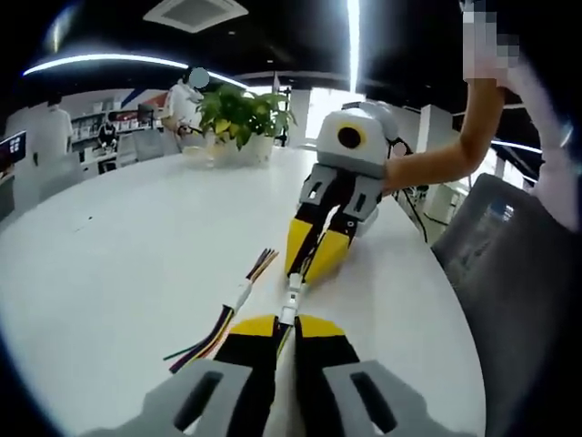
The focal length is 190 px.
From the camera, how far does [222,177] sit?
514 mm

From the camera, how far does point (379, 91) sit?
12.265 ft

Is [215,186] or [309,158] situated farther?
[309,158]

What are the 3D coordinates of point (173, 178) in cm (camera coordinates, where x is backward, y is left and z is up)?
(-47.2, 34.0, 13.7)

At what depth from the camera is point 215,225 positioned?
261 millimetres

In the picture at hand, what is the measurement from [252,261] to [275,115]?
2.030ft

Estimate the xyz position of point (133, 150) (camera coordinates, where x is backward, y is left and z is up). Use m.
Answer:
(-1.690, 2.005, 0.963)

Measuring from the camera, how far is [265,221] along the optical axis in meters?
0.29

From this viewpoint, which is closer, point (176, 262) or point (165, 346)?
point (165, 346)

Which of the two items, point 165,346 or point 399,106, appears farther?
point 399,106

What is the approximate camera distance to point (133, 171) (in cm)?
56.8

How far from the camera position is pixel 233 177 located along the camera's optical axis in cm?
51.3

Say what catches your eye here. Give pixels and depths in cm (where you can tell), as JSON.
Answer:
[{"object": "white table", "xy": [127, 246], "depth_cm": 18.1}, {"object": "spare cable", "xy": [224, 319]}, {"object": "small white JST connector", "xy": [287, 314], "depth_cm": 12.3}, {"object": "grey chair", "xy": [509, 273]}, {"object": "potted plant", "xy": [241, 118], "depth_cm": 56.5}]

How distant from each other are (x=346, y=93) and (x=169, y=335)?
5776 mm

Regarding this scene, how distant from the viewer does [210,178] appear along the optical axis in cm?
48.3

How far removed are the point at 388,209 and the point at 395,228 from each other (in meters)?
0.11

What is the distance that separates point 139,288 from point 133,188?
0.40 meters

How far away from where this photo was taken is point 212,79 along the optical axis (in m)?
3.86
